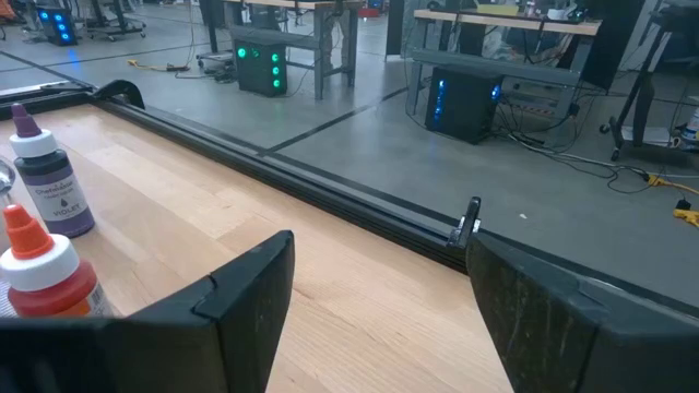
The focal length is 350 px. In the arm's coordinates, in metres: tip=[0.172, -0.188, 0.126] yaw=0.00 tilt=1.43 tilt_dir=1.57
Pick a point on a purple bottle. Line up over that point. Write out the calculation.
Purple bottle: at (49, 180)
Going straight down, the gripper lands: below the image
Error right in the image ≈ -0.261 m
Error up in the image ≈ 0.175 m
Image right, in the arm's axes = (cos(yaw), sin(yaw)) = (cos(0.00), sin(0.00)) = (1.000, 0.000)
Image up, in the arm's axes = (-sin(yaw), cos(yaw)) = (0.000, 1.000)
Move = error right × image right + error up × image up = -0.261 × (1.000, 0.000) + 0.175 × (0.000, 1.000) = (-0.261, 0.175) m
Target = tip + move = (0.172, -0.188) + (-0.261, 0.175) = (-0.089, -0.013) m
Length of the move = √((-0.261)² + 0.175²) = 0.314 m
Lined up before the move (within 0.02 m)? 0.314 ≥ 0.02, so no
